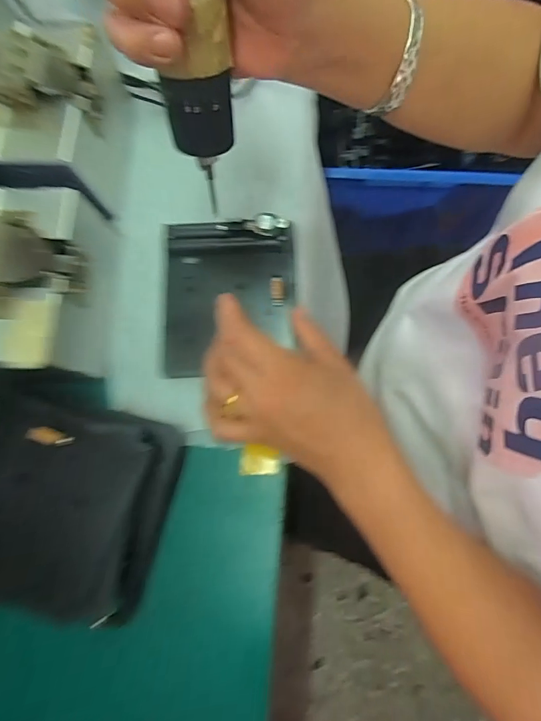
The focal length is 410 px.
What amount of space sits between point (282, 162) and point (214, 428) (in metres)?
0.24

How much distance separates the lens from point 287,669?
92.7 centimetres

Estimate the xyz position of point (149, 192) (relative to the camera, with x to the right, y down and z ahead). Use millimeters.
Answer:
(-104, -149, 360)

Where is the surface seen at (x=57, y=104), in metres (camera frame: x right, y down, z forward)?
(-0.147, -0.181, 0.289)

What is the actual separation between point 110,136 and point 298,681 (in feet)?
3.52

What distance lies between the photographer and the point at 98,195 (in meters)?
0.34

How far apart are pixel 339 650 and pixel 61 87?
110.4cm

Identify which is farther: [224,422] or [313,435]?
[224,422]

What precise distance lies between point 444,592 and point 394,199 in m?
0.62

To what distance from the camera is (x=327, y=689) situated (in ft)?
3.05

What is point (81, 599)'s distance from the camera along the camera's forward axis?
0.27m

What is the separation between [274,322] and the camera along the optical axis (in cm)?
33.3

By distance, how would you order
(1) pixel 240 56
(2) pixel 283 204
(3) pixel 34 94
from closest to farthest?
(1) pixel 240 56, (3) pixel 34 94, (2) pixel 283 204

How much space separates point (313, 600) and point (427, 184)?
2.982 feet

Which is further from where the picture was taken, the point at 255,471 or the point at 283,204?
the point at 283,204

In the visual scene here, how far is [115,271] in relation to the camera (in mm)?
340

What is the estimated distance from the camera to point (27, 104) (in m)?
0.29

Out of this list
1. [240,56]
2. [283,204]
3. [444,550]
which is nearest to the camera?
[240,56]

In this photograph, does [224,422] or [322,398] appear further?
[224,422]

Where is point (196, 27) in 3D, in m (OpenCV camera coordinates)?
(-0.030, -0.140, 0.164)

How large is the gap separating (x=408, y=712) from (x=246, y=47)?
120.0 centimetres

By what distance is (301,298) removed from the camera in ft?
1.09

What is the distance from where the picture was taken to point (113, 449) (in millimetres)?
286
